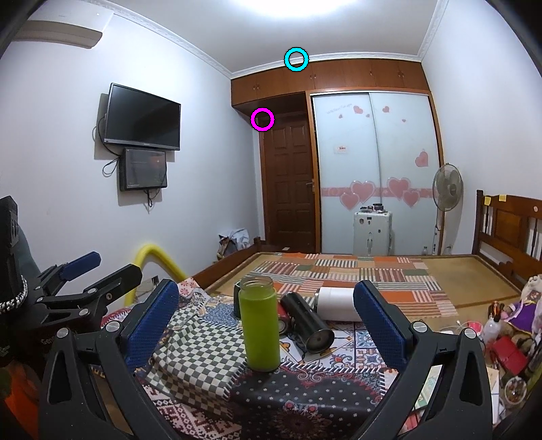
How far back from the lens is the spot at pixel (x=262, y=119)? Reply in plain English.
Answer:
It's about 300.7 centimeters away.
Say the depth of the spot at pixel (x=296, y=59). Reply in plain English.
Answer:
The camera is 198.1 centimeters from the spot at pixel (x=296, y=59).
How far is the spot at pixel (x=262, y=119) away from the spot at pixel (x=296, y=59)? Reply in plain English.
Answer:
Roughly 118.6 centimeters in a straight line.
